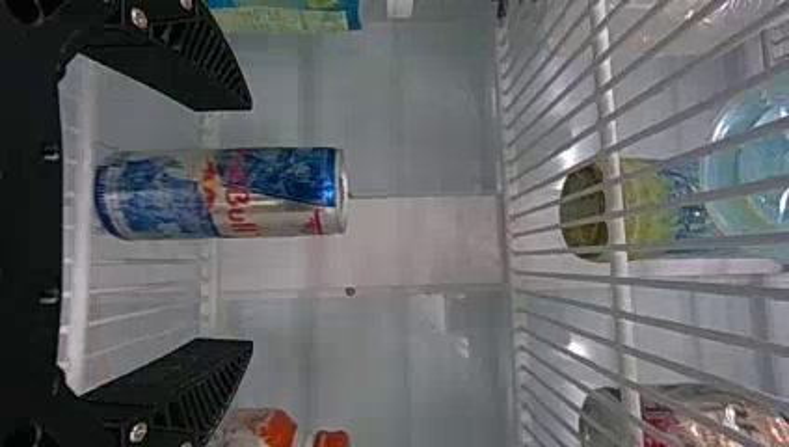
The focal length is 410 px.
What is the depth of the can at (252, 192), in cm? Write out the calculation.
Actual size ≈ 13.4 cm
Endpoints: (95, 199), (346, 189)
Apparent size = √((346 − 95)² + (199 − 189)²) = 251 px
Depth = focal length × actual size / apparent size = 410 × 13.4 / 251 = 21.9 cm
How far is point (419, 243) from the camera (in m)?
0.38
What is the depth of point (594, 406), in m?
0.24
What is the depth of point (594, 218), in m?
0.23
